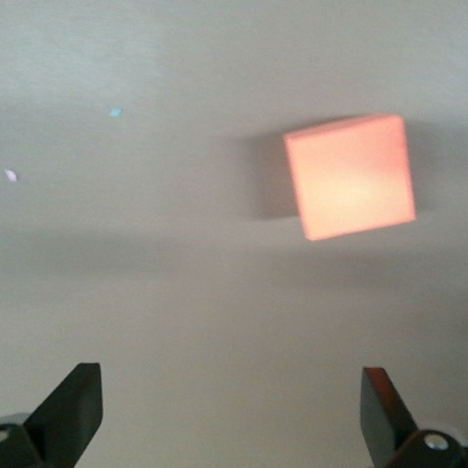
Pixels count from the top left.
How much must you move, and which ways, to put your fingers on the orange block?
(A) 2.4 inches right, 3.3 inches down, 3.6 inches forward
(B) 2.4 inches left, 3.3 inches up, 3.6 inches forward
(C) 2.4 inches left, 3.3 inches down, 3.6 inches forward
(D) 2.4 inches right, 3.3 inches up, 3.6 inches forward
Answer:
D
